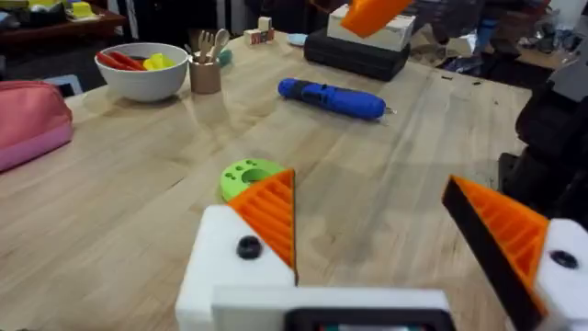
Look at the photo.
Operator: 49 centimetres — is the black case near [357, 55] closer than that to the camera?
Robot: No
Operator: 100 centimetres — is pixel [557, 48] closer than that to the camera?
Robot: No
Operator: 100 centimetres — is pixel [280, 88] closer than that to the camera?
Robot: Yes
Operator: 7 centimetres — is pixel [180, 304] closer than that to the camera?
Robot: No
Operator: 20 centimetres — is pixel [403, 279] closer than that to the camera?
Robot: No
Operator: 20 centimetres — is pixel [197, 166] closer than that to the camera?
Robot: No
